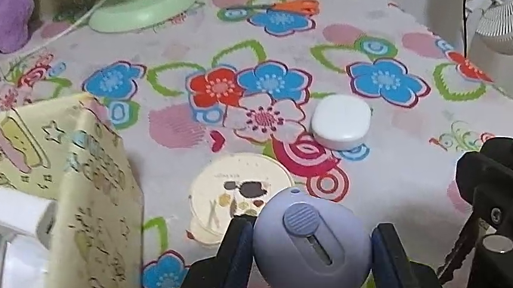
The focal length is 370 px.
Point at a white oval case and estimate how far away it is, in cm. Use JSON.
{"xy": [340, 121], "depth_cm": 28.8}
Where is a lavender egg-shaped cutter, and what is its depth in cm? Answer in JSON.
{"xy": [312, 253], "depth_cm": 11.1}
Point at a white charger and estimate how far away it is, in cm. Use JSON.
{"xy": [18, 216], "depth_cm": 16.5}
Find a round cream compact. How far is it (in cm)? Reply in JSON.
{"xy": [239, 189], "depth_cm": 24.6}
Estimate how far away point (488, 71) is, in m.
1.117
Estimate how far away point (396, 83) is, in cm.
35.8
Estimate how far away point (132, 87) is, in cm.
34.6
